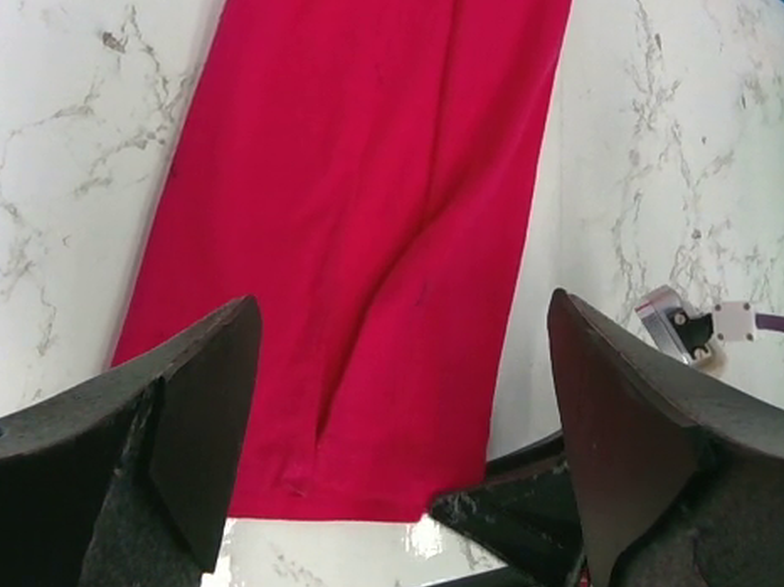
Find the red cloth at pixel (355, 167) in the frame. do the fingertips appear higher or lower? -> The fingertips are lower in the frame.
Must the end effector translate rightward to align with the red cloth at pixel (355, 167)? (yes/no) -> No
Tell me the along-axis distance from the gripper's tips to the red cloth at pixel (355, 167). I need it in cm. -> That'd be 17.8 centimeters.
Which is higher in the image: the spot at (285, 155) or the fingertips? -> The spot at (285, 155) is higher in the image.
